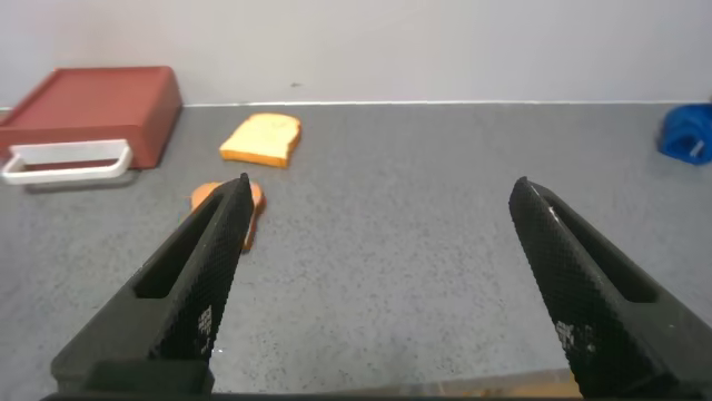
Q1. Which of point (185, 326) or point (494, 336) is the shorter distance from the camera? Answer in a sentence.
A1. Point (185, 326) sits closer.

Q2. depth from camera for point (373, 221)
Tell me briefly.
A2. Maybe 19.5 inches.

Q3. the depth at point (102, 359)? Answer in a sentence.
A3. The depth is 2.5 inches.

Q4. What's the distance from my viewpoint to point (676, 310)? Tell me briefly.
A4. Somewhere near 2.9 inches.

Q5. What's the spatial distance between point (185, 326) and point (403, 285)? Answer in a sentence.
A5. My estimate is 14.3 inches.

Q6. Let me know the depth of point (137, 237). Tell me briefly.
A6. 17.9 inches from the camera.

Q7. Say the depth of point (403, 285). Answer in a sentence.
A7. Its depth is about 16.5 inches.

